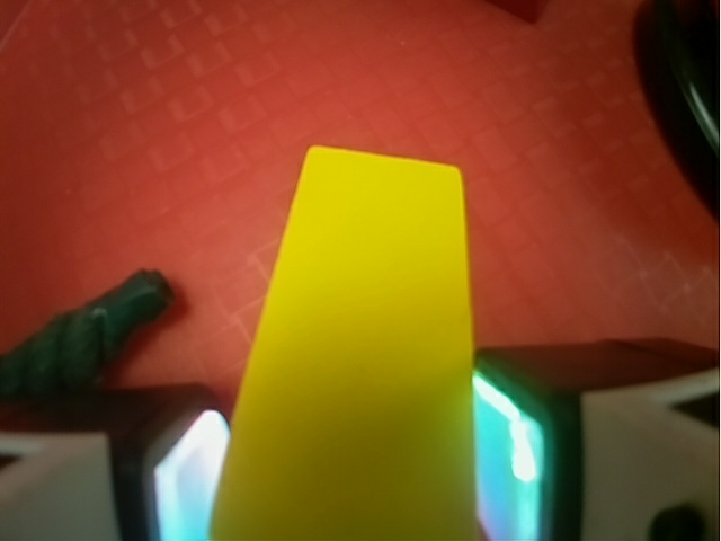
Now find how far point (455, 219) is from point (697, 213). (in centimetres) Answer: The distance is about 6.0 centimeters.
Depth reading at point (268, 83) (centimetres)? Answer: 7.3 centimeters.
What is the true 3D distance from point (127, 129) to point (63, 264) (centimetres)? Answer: Just about 2.9 centimeters.
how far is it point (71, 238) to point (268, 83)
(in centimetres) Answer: Roughly 4.8 centimeters.
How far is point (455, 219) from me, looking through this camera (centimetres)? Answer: Approximately 6.4 centimeters.
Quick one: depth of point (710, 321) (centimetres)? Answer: Maybe 7.1 centimeters.
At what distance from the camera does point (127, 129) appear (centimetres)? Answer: Depth: 7.0 centimeters.
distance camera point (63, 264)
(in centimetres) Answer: 6.6 centimeters, roughly.
